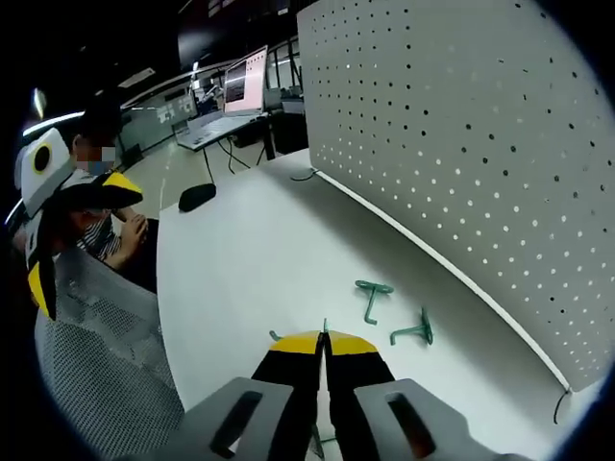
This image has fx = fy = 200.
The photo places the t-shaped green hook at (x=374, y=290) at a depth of 0.217 m.
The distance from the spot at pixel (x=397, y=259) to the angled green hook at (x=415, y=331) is 0.102 m.
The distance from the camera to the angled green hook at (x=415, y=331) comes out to 0.183 m.
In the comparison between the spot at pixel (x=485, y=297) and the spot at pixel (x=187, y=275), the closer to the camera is the spot at pixel (x=485, y=297).
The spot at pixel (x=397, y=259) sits 0.257 m from the camera.
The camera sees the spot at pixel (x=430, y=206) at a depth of 0.228 m.
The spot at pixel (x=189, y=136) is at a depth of 0.576 m.
